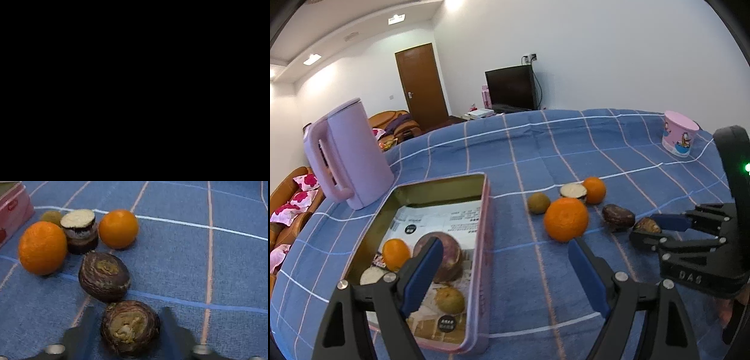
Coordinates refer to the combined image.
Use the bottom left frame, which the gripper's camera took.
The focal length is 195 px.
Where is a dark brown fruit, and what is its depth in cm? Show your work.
Location: (103, 276)
Endpoints: (81, 265), (128, 289)
Size in the image = sqrt((128 - 81)^2 + (289 - 265)^2) = 53 px
Actual size ≈ 3.7 cm
Distance = focal length * actual size / size in the image = 195 * 3.7 / 53 = 13.6 cm
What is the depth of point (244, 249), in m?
0.163
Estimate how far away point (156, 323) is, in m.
0.110
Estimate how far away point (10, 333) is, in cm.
12.5
